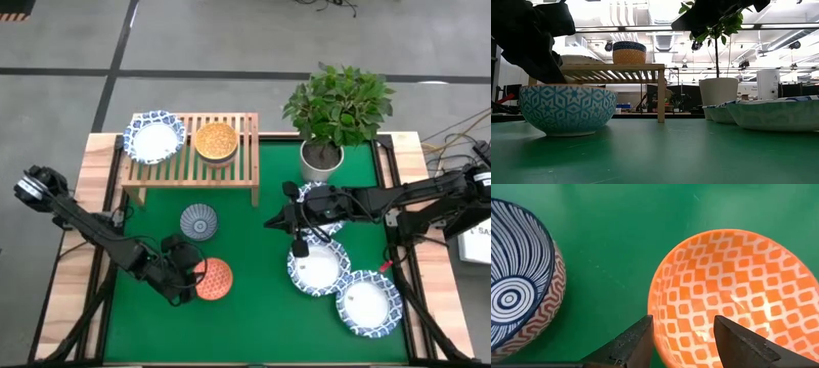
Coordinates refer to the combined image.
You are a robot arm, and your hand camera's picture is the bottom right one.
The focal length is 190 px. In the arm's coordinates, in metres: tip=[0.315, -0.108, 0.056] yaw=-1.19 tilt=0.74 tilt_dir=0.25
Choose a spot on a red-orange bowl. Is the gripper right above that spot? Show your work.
Red-orange bowl: pixel (741, 300)
Where the gripper would land: (673, 335)
Gap right in the image ~ 0.063 m
Gap up in the image ~ 0.032 m
Image right, in the arm's axes = (cos(yaw), sin(yaw)) = (cos(-1.19), sin(-1.19)) = (0.372, -0.928)
Image up, in the arm's axes = (-sin(yaw), cos(yaw)) = (0.928, 0.372)
Move = gap right * image right + gap up * image up = 0.063 * (0.372, -0.928) + 0.032 * (0.928, 0.372) = (0.053, -0.047) m
Goal = tip + move = (0.315, -0.108) + (0.053, -0.047) = (0.368, -0.155) m
Distance to move = sqrt(0.053**2 + (-0.047)**2) = 0.071 m
Lined up (within 0.02 m)? 0.071 >= 0.02, so no
